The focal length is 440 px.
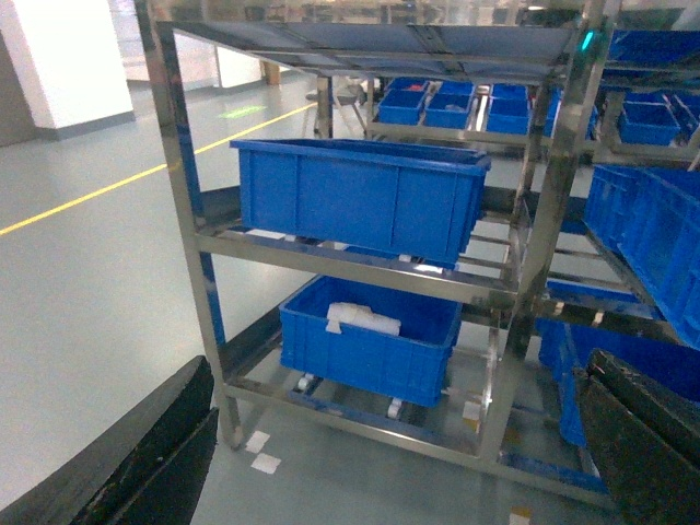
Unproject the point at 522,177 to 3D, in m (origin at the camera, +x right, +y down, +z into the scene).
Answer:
(0.491, -0.286, 1.329)

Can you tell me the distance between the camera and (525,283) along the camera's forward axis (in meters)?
0.691

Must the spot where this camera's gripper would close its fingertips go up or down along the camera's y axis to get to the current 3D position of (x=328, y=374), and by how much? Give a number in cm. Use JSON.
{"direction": "down", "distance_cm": 23.3}

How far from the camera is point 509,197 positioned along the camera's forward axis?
4.442ft

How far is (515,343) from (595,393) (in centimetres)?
70.1

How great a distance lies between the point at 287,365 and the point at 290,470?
0.985ft

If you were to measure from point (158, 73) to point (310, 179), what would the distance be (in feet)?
0.999

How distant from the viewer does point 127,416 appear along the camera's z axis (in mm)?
78

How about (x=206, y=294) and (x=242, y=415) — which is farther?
(x=242, y=415)

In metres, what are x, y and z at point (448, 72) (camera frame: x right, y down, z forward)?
(0.210, -0.469, 1.031)

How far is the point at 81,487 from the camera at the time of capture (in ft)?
0.209

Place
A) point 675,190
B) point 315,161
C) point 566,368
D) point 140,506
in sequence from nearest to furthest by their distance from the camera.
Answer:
point 140,506 < point 675,190 < point 315,161 < point 566,368

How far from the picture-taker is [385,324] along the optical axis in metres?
1.046

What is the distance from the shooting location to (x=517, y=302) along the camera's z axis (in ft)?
2.334

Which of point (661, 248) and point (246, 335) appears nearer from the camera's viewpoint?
point (661, 248)

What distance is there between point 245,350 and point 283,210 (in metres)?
0.499

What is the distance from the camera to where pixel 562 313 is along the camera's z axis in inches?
27.50

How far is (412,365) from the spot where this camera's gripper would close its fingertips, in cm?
93.8

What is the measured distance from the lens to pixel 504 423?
85.5 centimetres

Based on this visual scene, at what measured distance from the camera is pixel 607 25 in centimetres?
51.1

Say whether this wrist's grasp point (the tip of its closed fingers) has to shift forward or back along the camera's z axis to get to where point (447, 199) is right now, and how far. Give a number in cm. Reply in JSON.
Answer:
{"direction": "forward", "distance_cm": 64.2}

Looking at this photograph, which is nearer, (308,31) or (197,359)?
(197,359)

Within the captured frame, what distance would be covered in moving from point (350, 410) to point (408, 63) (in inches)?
30.90

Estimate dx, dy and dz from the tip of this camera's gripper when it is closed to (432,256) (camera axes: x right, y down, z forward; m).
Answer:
(0.122, -0.051, 0.687)

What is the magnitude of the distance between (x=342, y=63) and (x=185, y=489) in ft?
3.617

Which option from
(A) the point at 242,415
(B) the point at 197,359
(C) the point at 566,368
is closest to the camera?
(B) the point at 197,359

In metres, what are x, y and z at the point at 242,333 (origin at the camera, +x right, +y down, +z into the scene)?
(-0.314, 0.163, 1.188)
